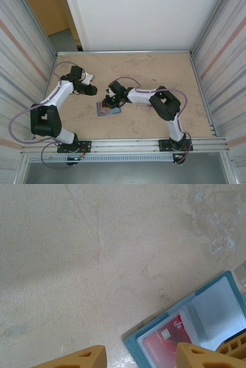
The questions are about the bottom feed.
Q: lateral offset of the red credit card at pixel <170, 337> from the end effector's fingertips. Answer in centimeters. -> right 3.6 cm
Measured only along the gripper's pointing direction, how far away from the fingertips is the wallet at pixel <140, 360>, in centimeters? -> about 7.5 cm
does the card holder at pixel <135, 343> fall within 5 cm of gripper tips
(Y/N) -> N
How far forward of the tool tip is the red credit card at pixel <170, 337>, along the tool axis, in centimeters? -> about 9.4 cm
